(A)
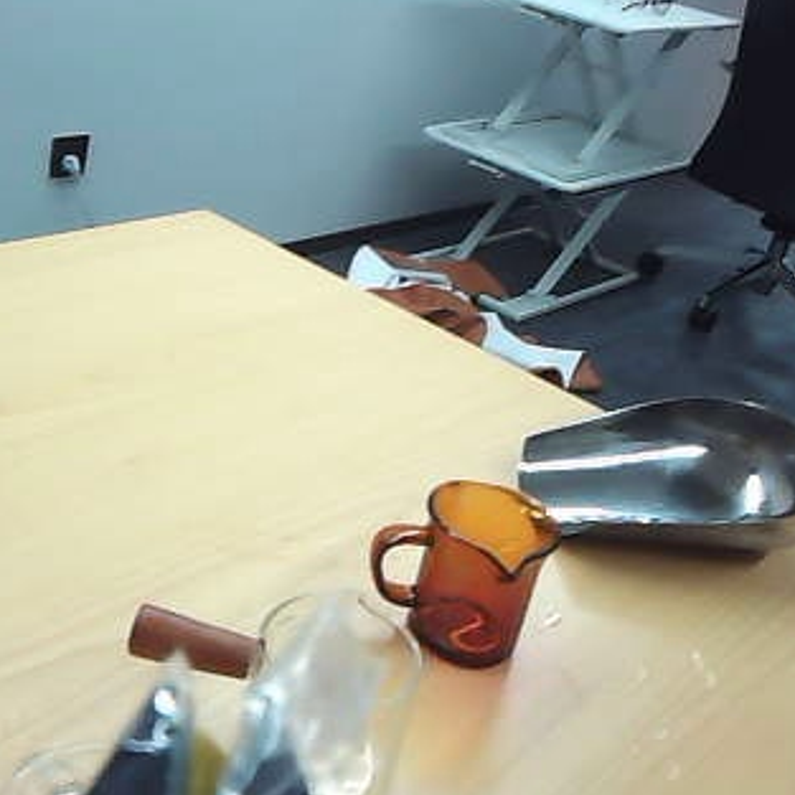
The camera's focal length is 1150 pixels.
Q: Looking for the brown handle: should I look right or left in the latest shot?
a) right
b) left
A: b
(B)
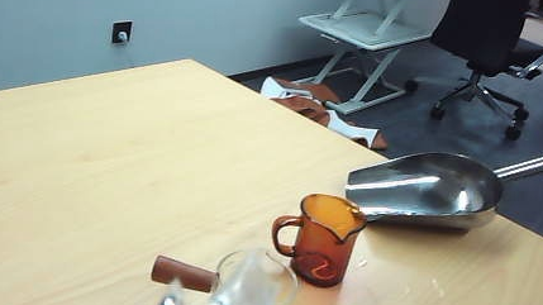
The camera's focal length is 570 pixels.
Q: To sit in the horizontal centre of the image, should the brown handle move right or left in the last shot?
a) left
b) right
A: b
